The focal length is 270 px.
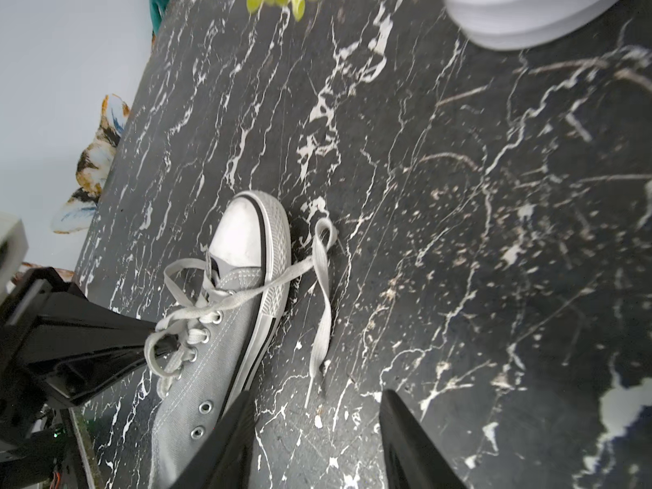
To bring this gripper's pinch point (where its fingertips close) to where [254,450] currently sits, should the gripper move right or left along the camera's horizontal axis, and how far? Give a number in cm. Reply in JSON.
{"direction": "left", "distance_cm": 2.1}

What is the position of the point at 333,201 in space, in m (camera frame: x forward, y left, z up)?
(0.219, -0.005, 0.031)

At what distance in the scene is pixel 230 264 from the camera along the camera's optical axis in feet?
0.671

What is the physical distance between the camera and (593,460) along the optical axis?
118 millimetres

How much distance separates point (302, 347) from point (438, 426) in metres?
0.100

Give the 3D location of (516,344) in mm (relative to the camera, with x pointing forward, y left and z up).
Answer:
(139, -95, -47)

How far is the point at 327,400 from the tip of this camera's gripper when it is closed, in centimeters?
10.6

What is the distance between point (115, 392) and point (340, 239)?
37.3cm

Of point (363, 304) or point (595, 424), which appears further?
point (363, 304)

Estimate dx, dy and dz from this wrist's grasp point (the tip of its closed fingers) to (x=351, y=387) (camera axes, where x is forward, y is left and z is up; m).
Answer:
(0.086, -0.014, -0.036)

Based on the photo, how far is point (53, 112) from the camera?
0.508 metres

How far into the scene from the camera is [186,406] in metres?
0.188

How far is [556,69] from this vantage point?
0.505 ft

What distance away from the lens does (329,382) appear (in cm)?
19.0

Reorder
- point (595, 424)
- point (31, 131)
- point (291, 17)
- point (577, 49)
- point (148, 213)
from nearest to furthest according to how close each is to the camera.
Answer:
point (595, 424)
point (577, 49)
point (291, 17)
point (148, 213)
point (31, 131)

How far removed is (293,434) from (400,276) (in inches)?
5.18

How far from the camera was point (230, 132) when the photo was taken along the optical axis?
1.049ft

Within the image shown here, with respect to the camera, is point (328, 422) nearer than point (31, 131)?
Yes

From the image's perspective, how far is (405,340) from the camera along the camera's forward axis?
168 millimetres

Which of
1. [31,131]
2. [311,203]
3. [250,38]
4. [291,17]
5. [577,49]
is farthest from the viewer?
[31,131]

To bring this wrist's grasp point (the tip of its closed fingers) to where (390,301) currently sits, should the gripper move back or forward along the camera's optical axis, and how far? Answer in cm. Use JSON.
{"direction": "forward", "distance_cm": 8.4}

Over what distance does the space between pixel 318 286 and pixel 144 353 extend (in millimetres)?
137

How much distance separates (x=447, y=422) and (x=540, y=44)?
203 mm

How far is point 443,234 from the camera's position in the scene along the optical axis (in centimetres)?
16.9

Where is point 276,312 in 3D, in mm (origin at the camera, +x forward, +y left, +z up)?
(210, 39, -49)

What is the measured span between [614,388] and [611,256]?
5.3 centimetres

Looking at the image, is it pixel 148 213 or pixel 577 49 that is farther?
pixel 148 213
